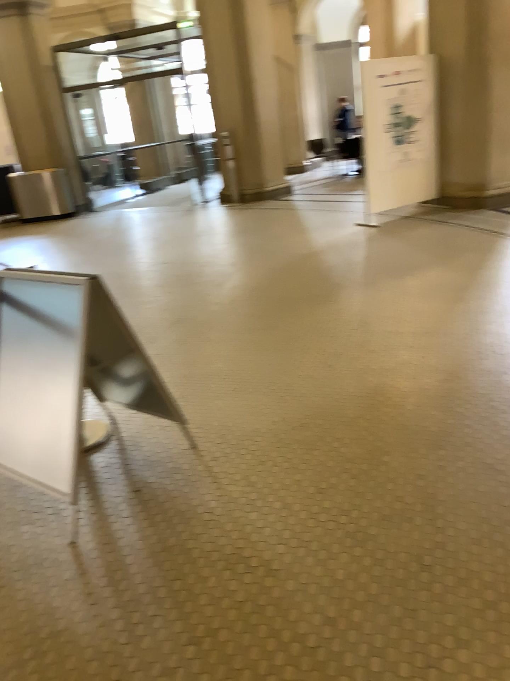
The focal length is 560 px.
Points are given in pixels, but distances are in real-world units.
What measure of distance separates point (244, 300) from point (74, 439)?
281 centimetres

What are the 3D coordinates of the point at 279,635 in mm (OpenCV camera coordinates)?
(71, 917, 1734)

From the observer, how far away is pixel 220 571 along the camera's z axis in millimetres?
2012

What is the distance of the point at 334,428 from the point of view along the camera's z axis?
9.25ft

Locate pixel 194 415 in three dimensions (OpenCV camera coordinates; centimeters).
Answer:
(-34, 42, 312)

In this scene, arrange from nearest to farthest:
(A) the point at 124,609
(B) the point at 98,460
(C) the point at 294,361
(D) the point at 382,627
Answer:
(D) the point at 382,627 < (A) the point at 124,609 < (B) the point at 98,460 < (C) the point at 294,361

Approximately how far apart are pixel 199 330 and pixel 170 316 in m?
0.45

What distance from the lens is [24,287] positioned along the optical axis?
2.40 m

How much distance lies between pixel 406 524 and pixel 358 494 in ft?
0.82

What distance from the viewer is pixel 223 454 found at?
2.71 metres

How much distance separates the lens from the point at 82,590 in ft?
6.60

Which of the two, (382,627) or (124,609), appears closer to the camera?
(382,627)

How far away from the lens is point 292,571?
1971 mm

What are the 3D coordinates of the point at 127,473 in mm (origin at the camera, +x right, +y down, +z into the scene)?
(-606, 636, 2648)

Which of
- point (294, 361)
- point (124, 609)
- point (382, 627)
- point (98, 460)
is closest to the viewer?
point (382, 627)

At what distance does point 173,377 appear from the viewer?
11.9ft

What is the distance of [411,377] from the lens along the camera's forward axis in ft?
10.6

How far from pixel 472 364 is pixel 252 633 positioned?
85.1 inches

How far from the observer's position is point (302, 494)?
2363 millimetres

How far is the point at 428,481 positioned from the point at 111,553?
1.31m

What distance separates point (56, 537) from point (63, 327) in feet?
2.82

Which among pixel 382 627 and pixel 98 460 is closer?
pixel 382 627

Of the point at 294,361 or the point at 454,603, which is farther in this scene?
the point at 294,361
